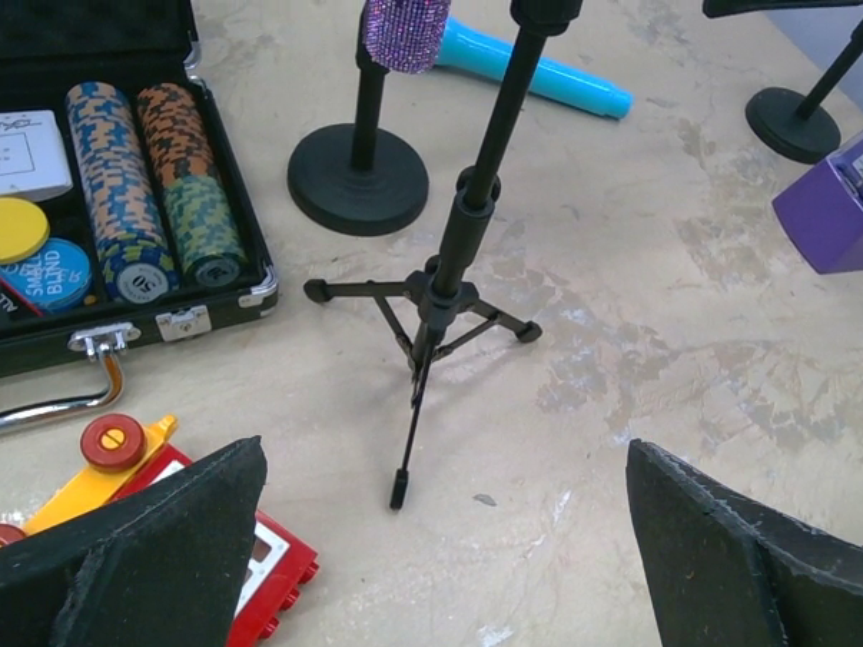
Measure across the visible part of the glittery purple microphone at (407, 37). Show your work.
Physical span: about 3.8 cm
Endpoints: (364, 37), (442, 37)
Span in the image = 442 - 364 = 78 px
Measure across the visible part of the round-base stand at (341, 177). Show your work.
Physical span: about 10.7 cm
Endpoints: (288, 166), (426, 195)
Span in the image = sqrt((426 - 288)^2 + (195 - 166)^2) = 141 px
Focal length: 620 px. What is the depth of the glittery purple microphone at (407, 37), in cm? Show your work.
Distance = focal length * physical span / span in the image = 620 * 3.8 / 78 = 30.2 cm
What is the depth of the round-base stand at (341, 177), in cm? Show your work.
Distance = focal length * physical span / span in the image = 620 * 10.7 / 141 = 47.0 cm
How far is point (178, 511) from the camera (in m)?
0.10
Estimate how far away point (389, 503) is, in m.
0.37
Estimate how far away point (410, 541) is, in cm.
36.0
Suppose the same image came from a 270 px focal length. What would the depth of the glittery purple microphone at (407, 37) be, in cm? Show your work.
Distance = focal length * physical span / span in the image = 270 * 3.8 / 78 = 13.2 cm
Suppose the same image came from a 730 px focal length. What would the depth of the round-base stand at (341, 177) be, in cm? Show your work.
Distance = focal length * physical span / span in the image = 730 * 10.7 / 141 = 55.4 cm
